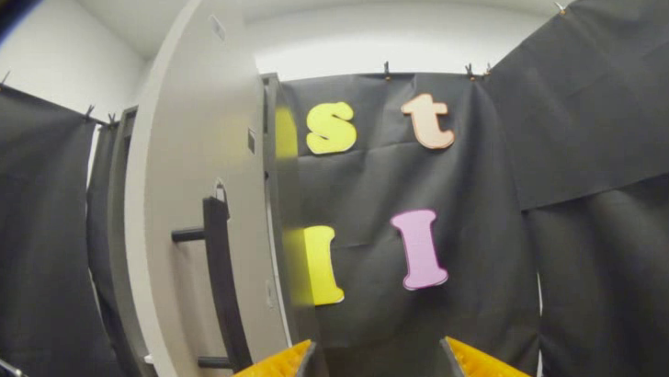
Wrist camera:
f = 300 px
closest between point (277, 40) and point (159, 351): point (159, 351)
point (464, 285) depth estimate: 87.5 cm
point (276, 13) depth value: 171.7 cm
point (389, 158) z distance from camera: 104.5 cm
